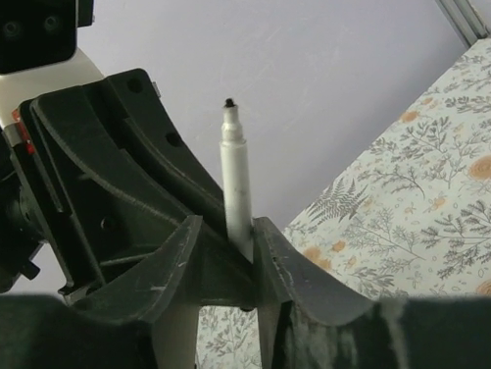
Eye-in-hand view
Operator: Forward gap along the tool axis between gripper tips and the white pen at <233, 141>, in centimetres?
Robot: 1.3 centimetres
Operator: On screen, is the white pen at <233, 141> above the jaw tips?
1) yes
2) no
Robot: 1)
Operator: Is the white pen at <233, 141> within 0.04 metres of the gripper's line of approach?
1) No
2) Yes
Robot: 2)
